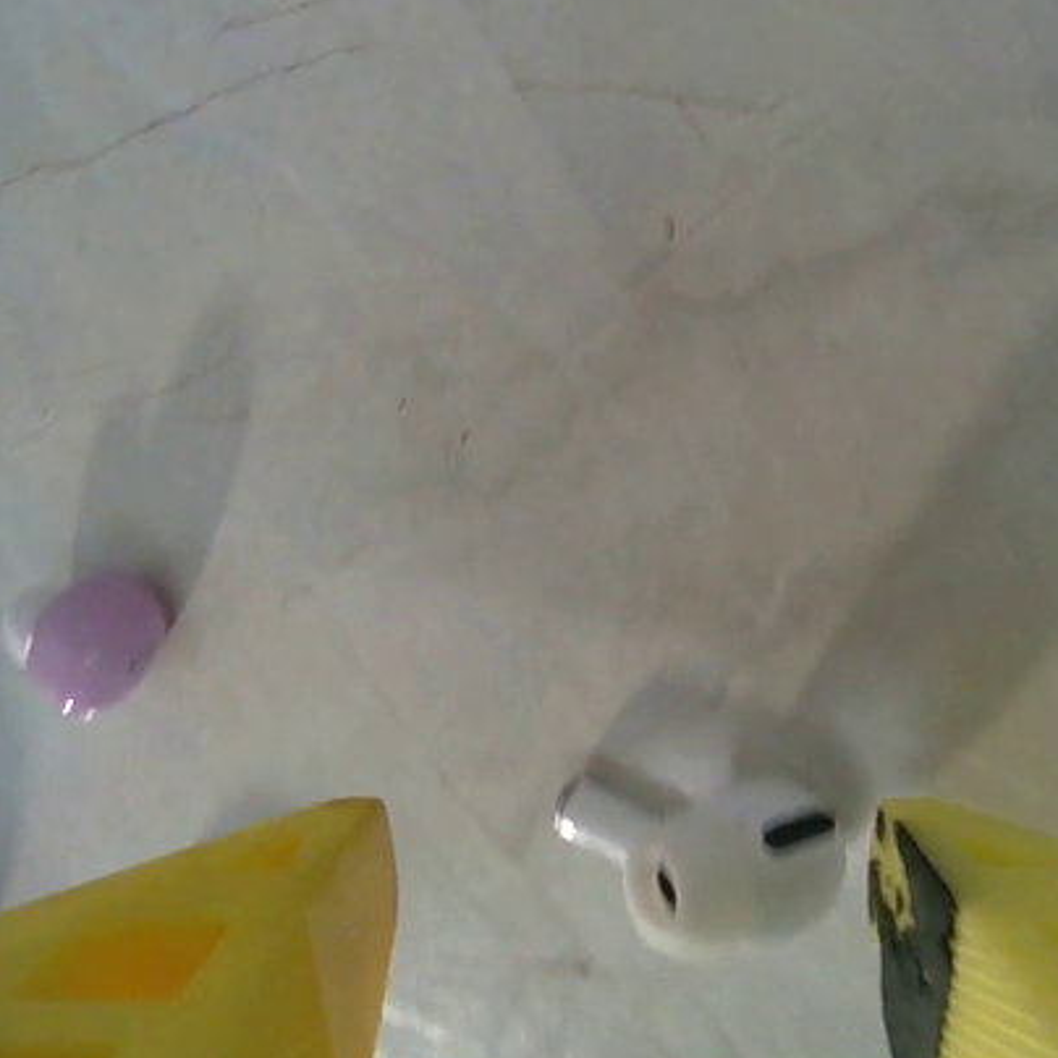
* **distance between the white earbud near (713, 841) and the purple earbud near (98, 637):** 8.7 centimeters
* **breadth of the purple earbud near (98, 637):** 2.0 centimeters
